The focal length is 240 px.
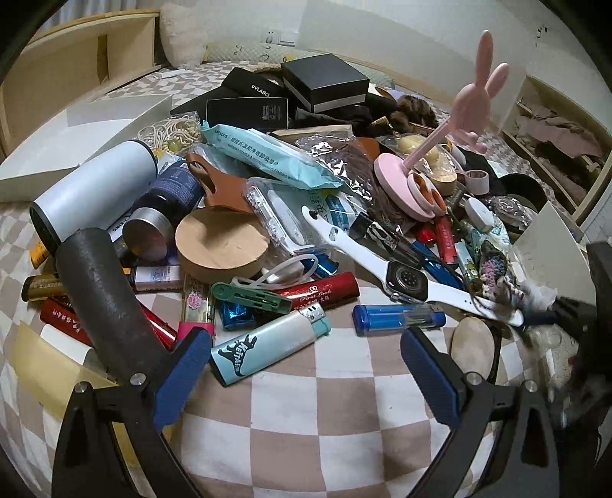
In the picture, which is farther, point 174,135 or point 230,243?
point 174,135

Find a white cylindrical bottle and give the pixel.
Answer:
(91, 195)

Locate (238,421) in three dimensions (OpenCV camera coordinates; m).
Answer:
(-0.036, 0.087, 0.104)

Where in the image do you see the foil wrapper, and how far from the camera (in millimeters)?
[336,153], 231 millimeters

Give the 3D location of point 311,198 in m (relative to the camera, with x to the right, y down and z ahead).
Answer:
(0.007, -0.057, 0.203)

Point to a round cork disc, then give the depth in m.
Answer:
[222,249], 0.139 m

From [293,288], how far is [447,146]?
358 mm

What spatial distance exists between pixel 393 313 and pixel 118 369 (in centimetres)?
17.9

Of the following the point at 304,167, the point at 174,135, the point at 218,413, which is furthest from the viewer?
the point at 174,135

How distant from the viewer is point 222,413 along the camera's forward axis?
10.6cm

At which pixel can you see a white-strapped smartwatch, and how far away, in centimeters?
(405, 282), 18.5 centimeters

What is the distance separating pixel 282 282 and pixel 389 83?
1.140 metres

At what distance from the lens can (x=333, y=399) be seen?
0.405 ft

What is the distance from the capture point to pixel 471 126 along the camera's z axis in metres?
0.150

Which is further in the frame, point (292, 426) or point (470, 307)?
point (470, 307)

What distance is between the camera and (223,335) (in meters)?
0.140

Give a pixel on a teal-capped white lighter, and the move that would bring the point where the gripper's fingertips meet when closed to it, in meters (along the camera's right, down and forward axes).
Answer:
(267, 345), offset (-0.021, 0.014, 0.001)

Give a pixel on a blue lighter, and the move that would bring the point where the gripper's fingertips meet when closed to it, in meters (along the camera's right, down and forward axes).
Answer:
(396, 320), offset (0.068, 0.008, 0.030)

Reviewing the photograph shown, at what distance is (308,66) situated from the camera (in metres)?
0.259

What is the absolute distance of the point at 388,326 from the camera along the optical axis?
6.23 inches

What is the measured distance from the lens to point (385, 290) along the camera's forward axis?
0.185 meters

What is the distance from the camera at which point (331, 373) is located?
0.135 m

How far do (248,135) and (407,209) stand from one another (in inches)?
6.67
